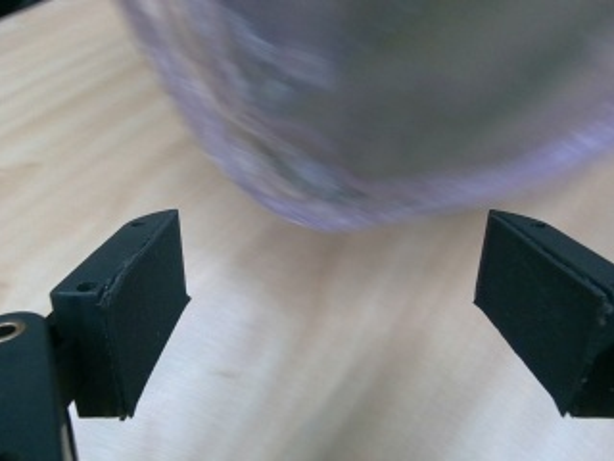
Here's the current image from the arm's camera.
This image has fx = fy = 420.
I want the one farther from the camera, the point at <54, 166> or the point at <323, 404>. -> The point at <54, 166>
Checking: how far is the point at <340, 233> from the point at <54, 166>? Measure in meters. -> 0.163m
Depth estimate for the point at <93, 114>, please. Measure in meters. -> 0.253m
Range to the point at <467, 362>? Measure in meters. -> 0.155m
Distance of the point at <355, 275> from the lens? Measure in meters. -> 0.178m
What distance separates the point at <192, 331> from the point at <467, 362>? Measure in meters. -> 0.107m
